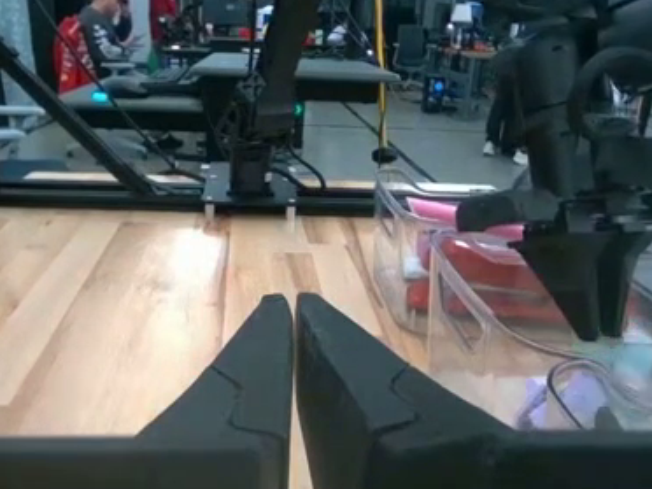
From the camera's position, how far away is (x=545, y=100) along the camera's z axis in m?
0.402

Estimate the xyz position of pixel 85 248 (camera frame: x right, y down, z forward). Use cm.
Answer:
(-26.9, 0.4, 60.6)

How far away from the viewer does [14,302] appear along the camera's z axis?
1.585 feet

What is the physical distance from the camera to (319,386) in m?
0.083

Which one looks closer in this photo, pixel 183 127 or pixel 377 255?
pixel 377 255

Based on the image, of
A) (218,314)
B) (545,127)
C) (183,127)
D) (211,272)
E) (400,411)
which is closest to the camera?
(400,411)

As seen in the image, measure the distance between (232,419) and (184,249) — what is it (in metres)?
0.588

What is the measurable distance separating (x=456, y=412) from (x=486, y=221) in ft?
1.039

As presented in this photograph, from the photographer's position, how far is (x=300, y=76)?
1204 mm

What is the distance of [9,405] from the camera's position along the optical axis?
0.356 meters

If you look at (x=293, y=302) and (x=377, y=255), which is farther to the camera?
(x=377, y=255)

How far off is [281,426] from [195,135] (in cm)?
125.4

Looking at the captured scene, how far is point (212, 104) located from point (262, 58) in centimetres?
56.2

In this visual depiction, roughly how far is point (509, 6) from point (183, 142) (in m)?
0.963

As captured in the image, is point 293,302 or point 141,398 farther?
point 293,302

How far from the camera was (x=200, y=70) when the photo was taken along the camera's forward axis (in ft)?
3.903

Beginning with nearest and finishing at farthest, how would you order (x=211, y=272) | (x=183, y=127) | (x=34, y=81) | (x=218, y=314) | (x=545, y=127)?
(x=545, y=127)
(x=218, y=314)
(x=211, y=272)
(x=34, y=81)
(x=183, y=127)

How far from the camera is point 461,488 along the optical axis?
46mm

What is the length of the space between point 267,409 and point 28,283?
1.754 feet

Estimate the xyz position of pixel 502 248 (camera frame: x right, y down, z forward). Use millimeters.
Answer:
(138, 2, 481)

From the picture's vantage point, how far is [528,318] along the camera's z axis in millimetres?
515

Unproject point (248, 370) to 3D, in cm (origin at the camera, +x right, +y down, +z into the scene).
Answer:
(-1.0, 1.6, 7.2)

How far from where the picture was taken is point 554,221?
387 mm
